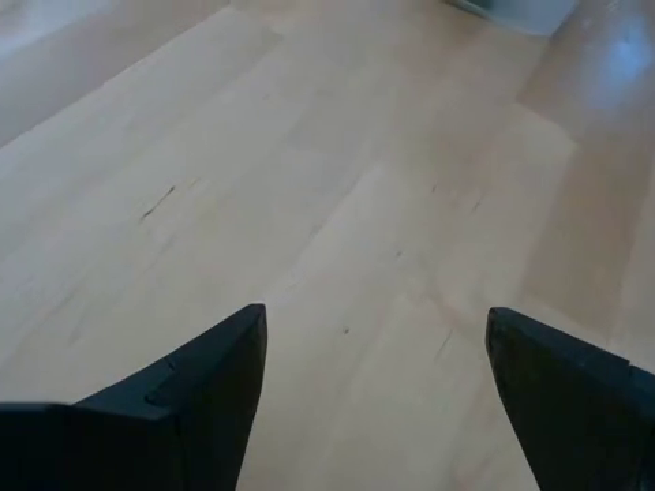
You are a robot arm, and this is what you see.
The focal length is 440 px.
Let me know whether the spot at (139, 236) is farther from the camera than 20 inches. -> No.
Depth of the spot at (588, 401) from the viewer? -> 2.7 inches.
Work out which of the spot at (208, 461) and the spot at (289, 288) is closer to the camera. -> The spot at (208, 461).
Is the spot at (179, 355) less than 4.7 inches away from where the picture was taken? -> Yes.
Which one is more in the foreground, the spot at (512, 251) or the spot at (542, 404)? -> The spot at (542, 404).
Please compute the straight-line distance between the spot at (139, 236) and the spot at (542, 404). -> 6.5 inches.
